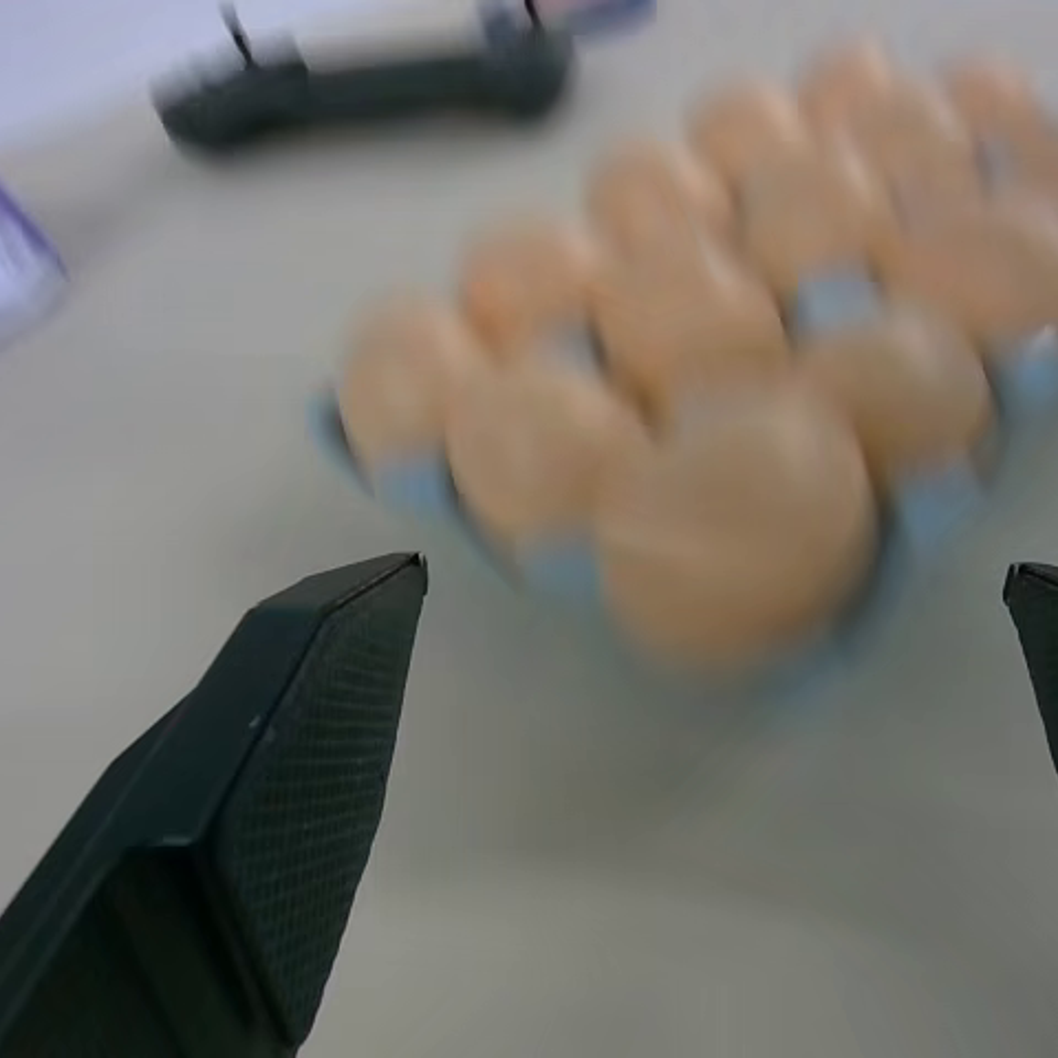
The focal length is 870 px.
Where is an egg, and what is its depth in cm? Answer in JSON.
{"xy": [536, 435], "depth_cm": 16.7}
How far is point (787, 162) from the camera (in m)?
0.21
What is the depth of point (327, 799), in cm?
7.1
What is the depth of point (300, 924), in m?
0.07
